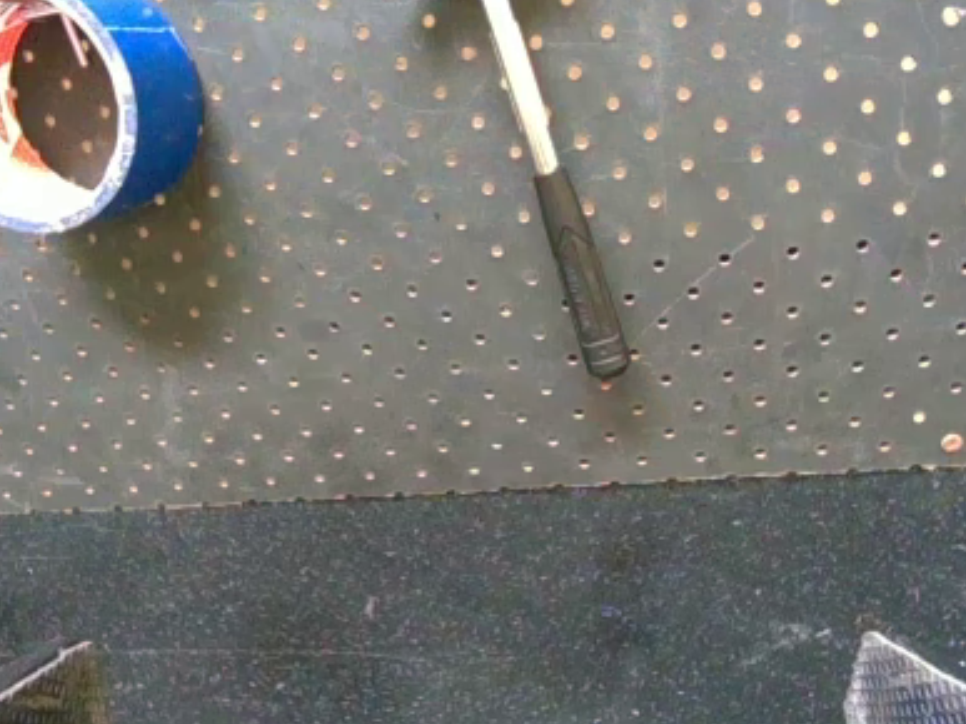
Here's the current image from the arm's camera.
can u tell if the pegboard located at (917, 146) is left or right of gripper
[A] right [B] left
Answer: [A]
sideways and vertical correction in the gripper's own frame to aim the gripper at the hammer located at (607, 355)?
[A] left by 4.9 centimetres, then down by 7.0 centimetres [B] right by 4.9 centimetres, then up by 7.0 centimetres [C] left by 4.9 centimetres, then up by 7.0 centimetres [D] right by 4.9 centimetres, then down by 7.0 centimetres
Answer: [D]
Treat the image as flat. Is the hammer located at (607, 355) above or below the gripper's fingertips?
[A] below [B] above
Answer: [B]
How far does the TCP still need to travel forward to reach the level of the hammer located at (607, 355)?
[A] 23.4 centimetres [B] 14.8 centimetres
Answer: [A]
